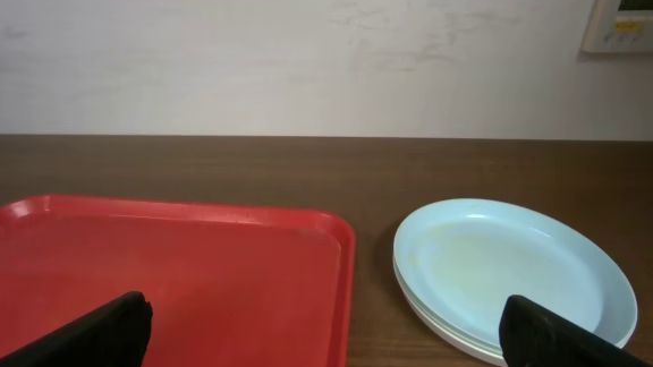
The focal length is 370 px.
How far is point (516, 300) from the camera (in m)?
0.089
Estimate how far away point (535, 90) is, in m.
0.579
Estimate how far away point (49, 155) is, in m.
0.582
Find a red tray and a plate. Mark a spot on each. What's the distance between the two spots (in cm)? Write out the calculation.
Red tray: pixel (239, 270), depth ≈ 34.8 cm
Plate: pixel (483, 250), depth ≈ 35.7 cm
Difference across the image ≈ 23.6 cm
Depth difference = 35.7 - 34.8 = 0.9 cm
Straight-line distance = √(difference across the image² + depth difference²) = √(23.6² + 0.9²) = 23.6 cm
